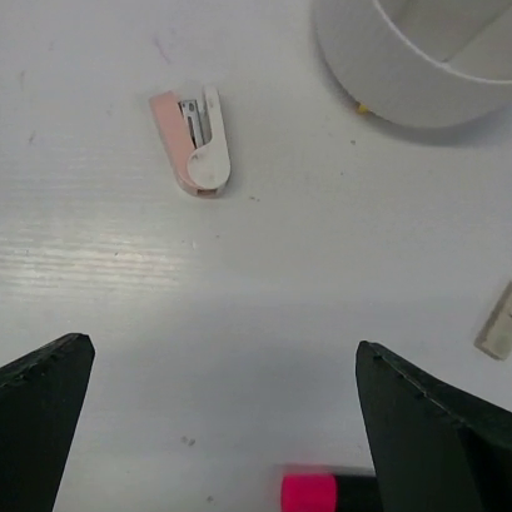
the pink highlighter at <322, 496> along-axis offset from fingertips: 16 mm
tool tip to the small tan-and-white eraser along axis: 115 mm
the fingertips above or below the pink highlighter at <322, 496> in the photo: above
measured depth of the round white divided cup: 277 mm
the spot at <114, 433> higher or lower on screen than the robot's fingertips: lower
